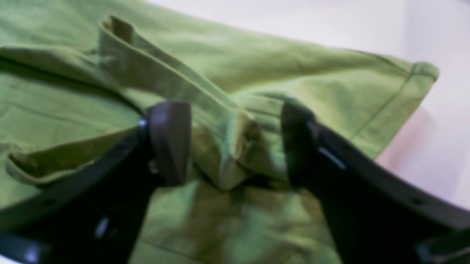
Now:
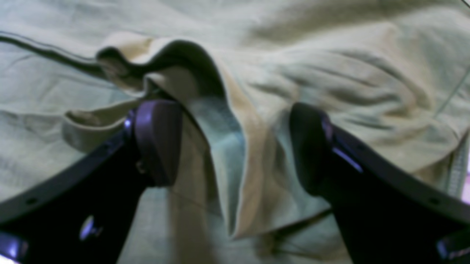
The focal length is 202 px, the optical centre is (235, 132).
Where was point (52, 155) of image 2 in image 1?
out of view
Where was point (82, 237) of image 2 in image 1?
on the gripper
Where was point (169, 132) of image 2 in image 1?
on the gripper
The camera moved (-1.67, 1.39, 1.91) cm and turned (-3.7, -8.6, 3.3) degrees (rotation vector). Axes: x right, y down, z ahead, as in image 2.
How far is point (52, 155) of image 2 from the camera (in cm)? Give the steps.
Same point in image 1: out of view, so can't triangulate
Estimated depth ≈ 10.6 cm
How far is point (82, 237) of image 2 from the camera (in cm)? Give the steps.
Same point in image 1: it moves with the camera, so can't triangulate
Estimated depth ≈ 5.7 cm
